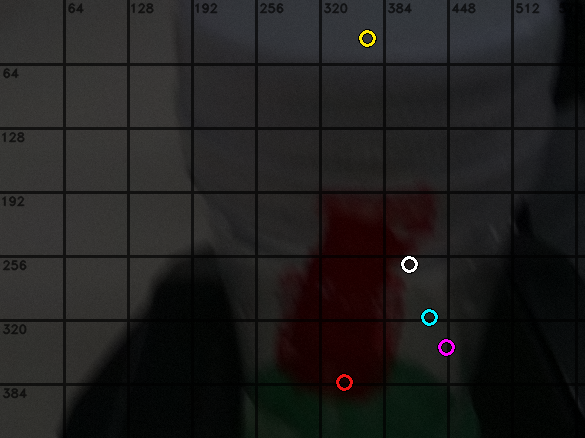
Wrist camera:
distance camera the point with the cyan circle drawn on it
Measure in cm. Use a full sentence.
The distance from the camera to the point with the cyan circle drawn on it is 6.7 centimetres.
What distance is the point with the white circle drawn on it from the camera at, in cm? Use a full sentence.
The photo places the point with the white circle drawn on it at a depth of 6.2 centimetres.
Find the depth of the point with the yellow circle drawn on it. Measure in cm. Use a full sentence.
The distance from the camera to the point with the yellow circle drawn on it comes out to 5.4 centimetres.
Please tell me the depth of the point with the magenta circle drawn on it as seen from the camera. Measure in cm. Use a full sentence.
The z-distance from the camera to the point with the magenta circle drawn on it is 7.1 centimetres.
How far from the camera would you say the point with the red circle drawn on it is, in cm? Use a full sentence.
From where the picture was taken, the point with the red circle drawn on it is about 7.0 centimetres away.
